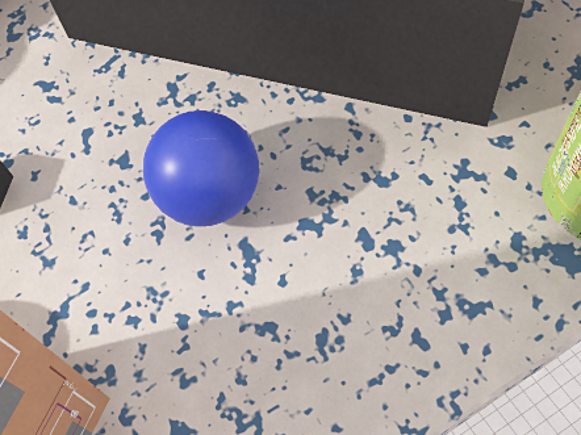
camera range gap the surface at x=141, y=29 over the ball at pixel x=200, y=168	0.089 metres
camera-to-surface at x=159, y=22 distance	0.510 metres
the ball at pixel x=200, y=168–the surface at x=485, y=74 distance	0.174 metres
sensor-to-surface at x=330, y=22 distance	0.458 metres
